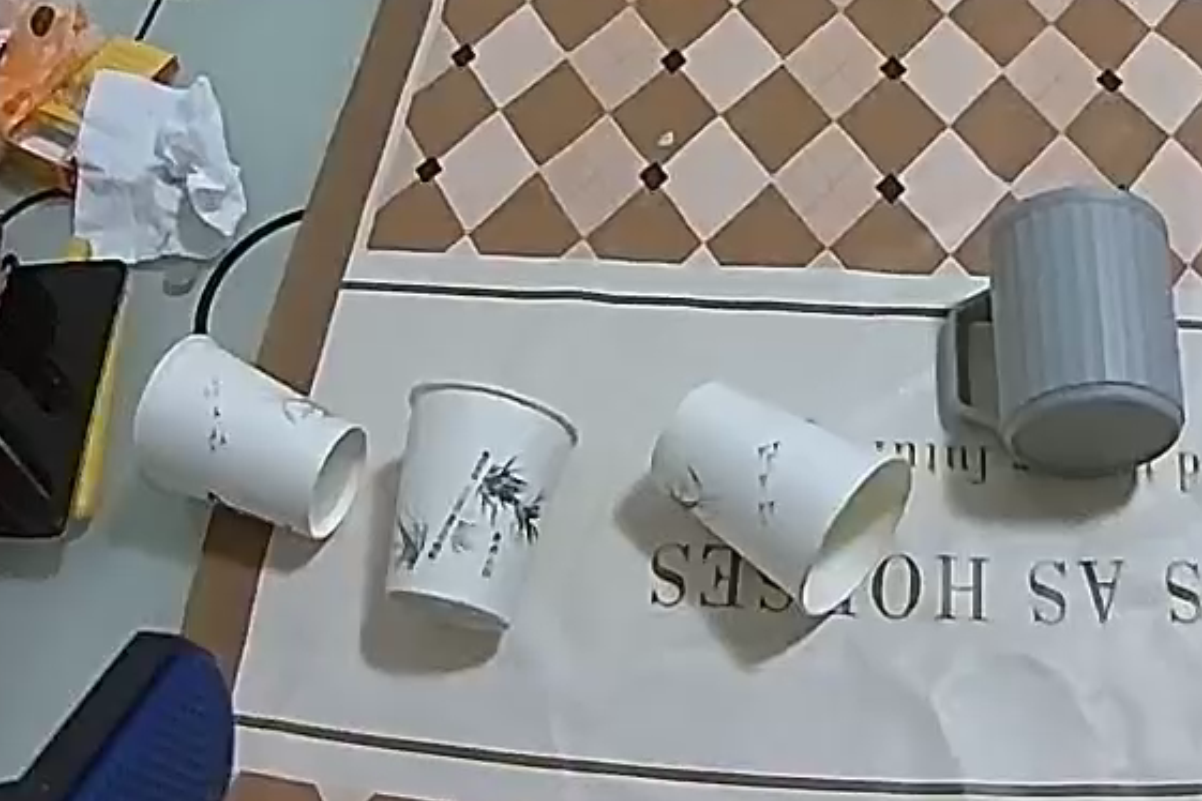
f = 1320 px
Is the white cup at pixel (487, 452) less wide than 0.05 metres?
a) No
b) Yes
a)
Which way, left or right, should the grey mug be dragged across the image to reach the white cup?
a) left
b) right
a)
